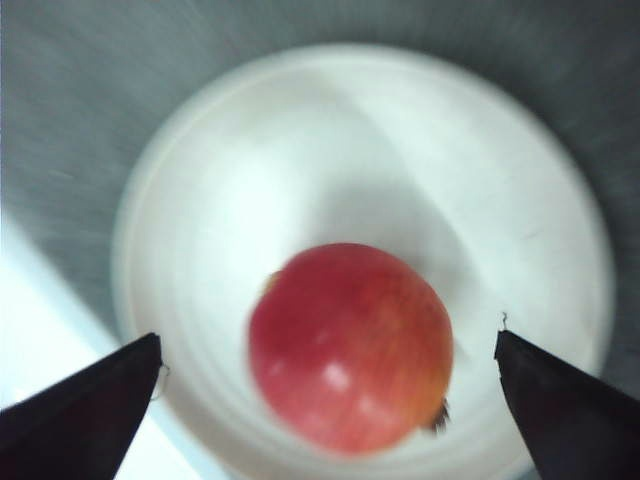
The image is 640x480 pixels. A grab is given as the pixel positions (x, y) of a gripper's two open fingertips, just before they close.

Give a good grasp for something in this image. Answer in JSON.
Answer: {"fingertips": [[236, 299], [477, 367]]}

